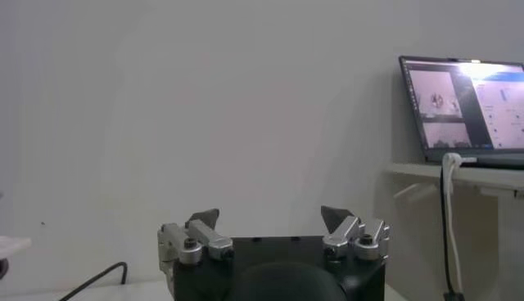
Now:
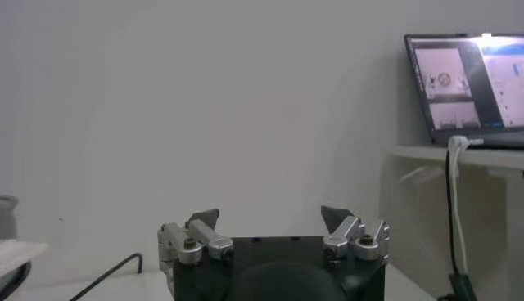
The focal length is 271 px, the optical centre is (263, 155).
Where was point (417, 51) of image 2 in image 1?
[411, 72]
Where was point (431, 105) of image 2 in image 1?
[425, 124]
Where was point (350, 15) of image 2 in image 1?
[348, 34]
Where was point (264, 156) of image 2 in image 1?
[258, 167]
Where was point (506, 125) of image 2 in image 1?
[495, 147]
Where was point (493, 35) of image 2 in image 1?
[481, 62]
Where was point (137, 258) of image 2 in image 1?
[121, 267]
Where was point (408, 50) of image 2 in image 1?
[403, 70]
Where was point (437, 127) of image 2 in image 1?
[430, 145]
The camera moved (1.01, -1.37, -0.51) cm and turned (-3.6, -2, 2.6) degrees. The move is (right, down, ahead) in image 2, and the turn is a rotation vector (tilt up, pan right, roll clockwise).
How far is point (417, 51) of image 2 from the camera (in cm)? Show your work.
In image 1: (411, 72)
Lens distortion: small
With the camera's turn undone = (411, 72) rotated by (3.6, 2, -2.6) degrees = (423, 44)
Shift in y = 44 − 51 = -7 px, too small to triangulate
Depth ≈ 63.3 cm
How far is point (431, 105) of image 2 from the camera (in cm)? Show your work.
In image 1: (425, 124)
Lens distortion: small
With the camera's turn undone = (425, 124) rotated by (3.6, 2, -2.6) degrees = (438, 98)
Shift in x = 438 − 431 = 7 px, too small to triangulate
Depth ≈ 59.8 cm
